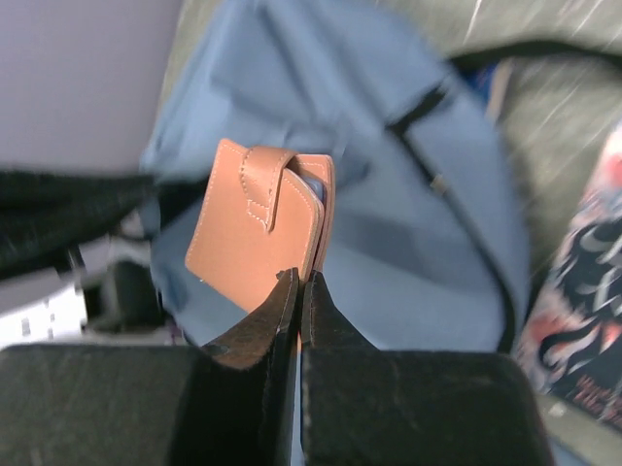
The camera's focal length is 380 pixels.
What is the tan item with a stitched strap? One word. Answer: Wallet
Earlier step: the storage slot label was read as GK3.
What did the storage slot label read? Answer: GK3
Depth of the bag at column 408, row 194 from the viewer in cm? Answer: 26.9
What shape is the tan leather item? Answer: It is roughly rectangular, with a rounded strap over one edge.
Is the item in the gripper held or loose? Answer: It is held between the tips of the gripper.
